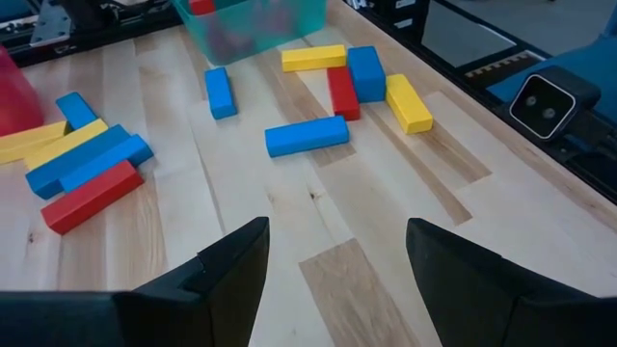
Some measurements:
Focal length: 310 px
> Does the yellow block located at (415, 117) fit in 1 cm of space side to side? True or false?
False
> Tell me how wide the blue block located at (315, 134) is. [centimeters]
I'd say 2.6 cm.
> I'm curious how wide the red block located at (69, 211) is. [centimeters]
Something like 2.5 cm.
